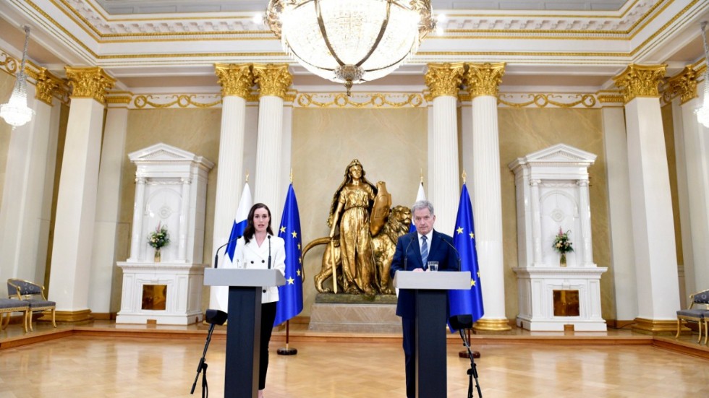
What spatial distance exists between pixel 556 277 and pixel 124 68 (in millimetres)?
9155

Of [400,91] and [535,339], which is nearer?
[535,339]

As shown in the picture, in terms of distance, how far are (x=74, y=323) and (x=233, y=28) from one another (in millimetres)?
6129

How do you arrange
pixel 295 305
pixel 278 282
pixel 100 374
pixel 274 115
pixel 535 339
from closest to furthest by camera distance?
pixel 278 282 → pixel 100 374 → pixel 295 305 → pixel 535 339 → pixel 274 115

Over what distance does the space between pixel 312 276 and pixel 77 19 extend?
6498mm

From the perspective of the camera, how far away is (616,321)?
9.38m

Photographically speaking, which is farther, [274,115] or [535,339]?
[274,115]

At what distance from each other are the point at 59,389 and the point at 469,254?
5.07 metres

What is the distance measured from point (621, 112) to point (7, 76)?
11.9 m

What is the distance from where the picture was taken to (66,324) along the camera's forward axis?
8.32 meters

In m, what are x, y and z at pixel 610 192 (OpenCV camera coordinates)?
(5.23, -0.13, 9.79)

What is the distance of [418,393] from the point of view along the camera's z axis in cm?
281

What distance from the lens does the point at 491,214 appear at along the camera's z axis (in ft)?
28.1

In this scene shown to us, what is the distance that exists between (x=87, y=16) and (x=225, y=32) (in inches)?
98.5

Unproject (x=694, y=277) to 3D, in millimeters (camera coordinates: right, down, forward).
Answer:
(6193, 1425, 8727)

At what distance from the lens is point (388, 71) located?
5789mm

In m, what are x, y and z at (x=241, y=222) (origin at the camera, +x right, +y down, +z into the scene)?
(-1.47, 0.31, 6.23)

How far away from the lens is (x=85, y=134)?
9086 millimetres

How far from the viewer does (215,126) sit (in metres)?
10.4

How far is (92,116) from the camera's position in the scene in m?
9.20

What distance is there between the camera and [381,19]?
5191 mm

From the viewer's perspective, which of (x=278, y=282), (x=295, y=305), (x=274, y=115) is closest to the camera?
(x=278, y=282)

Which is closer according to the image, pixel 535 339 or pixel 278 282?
pixel 278 282
